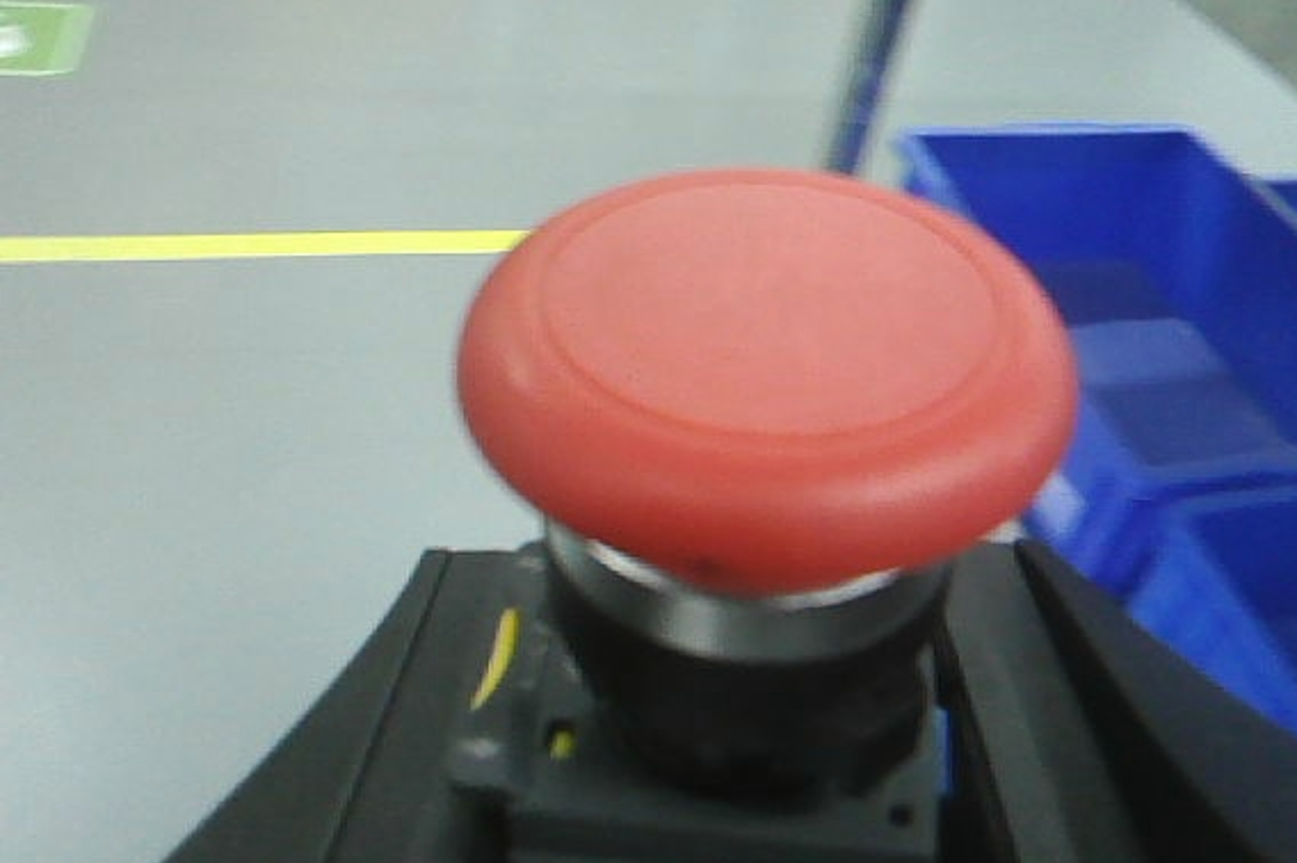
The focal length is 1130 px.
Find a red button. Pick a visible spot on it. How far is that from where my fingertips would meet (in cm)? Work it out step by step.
Where the fingertips would meet: pixel (725, 606), depth ≈ 12.0 cm
Red button: pixel (768, 380), depth ≈ 8.3 cm
Ahead = object depth - fingertip depth = 8.3 - 12.0 = -3.7 cm
Right of the fingertips ≈ 0.3 cm
Down from the fingertips ≈ -2.6 cm
Total distance = √(ahead² + right² + down²) = √((-3.7)² + 0.3² + (-2.6)²) = 4.5 cm
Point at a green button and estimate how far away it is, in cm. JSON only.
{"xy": [42, 33], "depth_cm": 210.0}
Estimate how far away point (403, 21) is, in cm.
238.7
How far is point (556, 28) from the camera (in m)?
2.48
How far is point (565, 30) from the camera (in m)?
2.49
